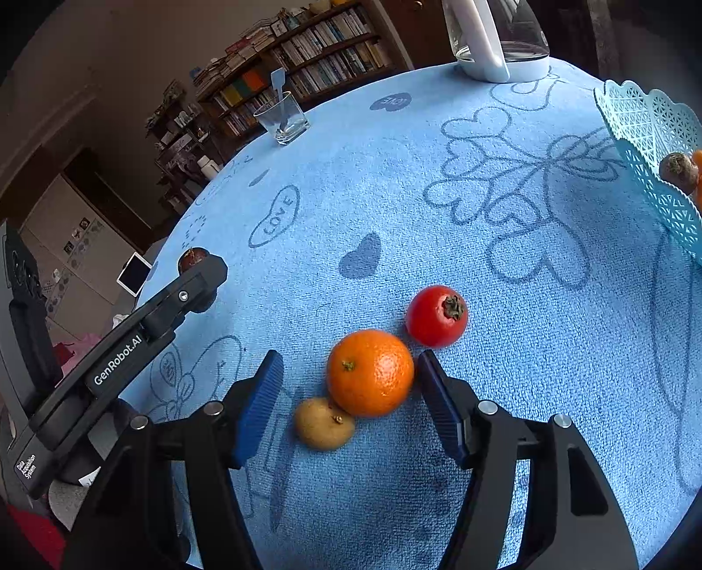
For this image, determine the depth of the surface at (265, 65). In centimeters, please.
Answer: Looks like 139.8cm.
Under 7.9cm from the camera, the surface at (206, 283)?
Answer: no
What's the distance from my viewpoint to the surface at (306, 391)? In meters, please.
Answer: It's 0.143m away.
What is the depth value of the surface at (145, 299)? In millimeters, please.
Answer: Approximately 322mm.
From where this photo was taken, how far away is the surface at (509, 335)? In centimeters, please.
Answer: Somewhere near 10.8cm.
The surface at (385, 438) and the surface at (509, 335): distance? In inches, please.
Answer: About 2.9in.
